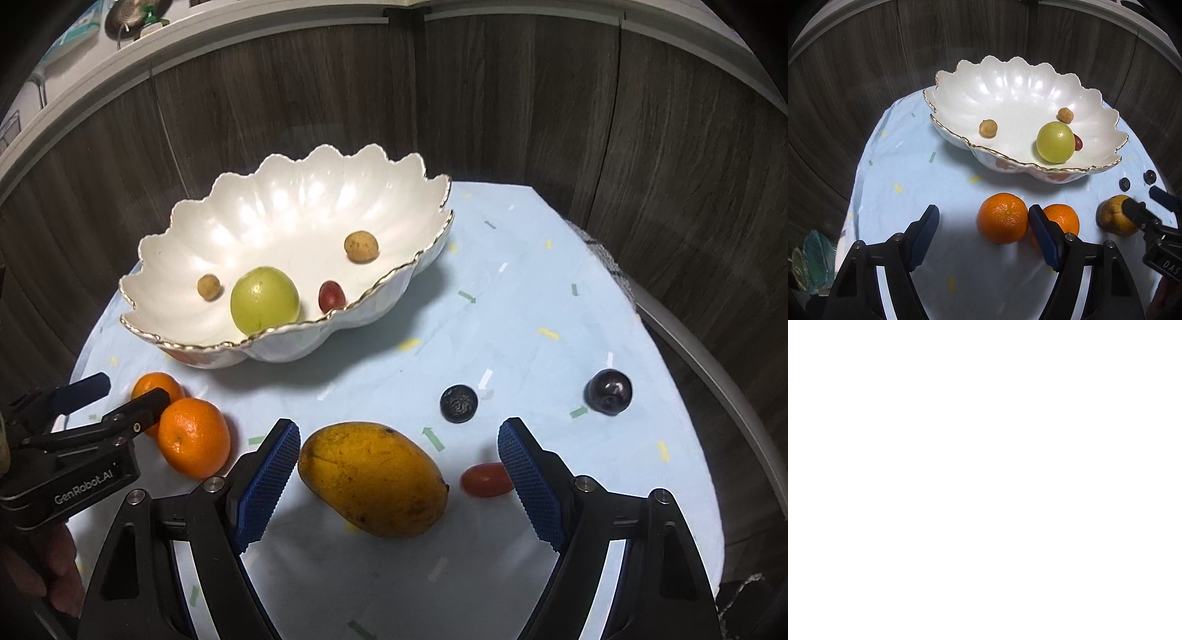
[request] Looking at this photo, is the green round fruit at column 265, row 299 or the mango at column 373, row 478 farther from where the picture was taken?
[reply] The green round fruit.
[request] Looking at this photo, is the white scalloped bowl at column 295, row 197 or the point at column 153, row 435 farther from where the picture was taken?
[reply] The white scalloped bowl at column 295, row 197.
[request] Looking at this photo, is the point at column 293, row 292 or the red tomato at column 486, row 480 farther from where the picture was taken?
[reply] The point at column 293, row 292.
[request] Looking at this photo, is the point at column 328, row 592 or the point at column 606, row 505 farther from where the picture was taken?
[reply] The point at column 328, row 592.
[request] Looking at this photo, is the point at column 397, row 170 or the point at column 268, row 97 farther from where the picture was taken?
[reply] The point at column 268, row 97.
